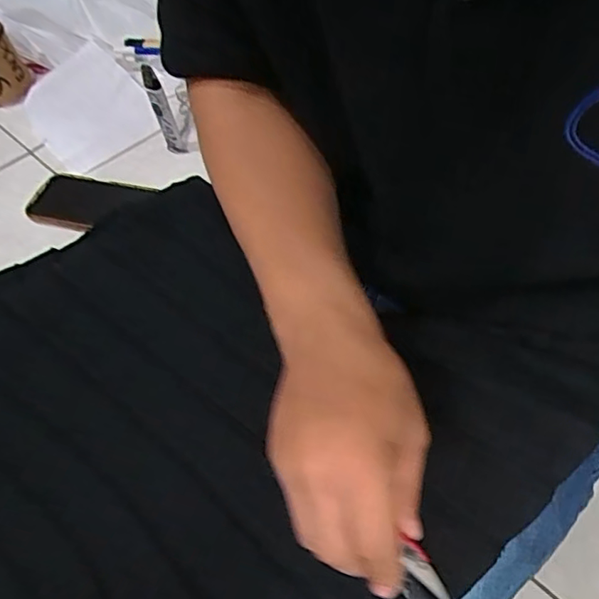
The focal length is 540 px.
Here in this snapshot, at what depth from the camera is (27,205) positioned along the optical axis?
742 mm

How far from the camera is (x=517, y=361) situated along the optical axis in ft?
1.14

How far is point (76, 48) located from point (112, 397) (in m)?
0.68

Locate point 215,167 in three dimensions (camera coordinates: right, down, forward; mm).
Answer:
(-53, -85, 379)

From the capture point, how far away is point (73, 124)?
832 mm

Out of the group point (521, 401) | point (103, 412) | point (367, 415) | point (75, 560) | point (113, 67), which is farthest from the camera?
point (113, 67)

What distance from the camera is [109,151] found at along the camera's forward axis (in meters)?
0.80

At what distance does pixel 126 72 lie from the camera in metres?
0.86

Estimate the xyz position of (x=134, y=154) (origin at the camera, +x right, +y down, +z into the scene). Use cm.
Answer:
(-22.0, -19.1, 78.9)

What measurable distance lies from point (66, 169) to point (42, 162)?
4.1cm

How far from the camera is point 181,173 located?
0.78m

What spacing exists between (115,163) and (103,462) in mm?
495

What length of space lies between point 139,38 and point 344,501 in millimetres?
884

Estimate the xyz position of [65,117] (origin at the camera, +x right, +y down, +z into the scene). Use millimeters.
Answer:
(-324, -249, 836)

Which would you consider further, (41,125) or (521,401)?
(41,125)

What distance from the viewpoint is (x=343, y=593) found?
12.27 inches

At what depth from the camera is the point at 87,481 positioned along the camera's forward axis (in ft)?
1.30

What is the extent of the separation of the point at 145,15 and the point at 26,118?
0.828 ft

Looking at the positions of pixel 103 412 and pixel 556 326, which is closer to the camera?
pixel 556 326

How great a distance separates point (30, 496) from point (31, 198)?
0.46m

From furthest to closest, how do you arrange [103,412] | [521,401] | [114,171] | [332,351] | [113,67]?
[113,67] → [114,171] → [103,412] → [521,401] → [332,351]

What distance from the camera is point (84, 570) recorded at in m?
0.37

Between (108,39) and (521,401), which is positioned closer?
(521,401)
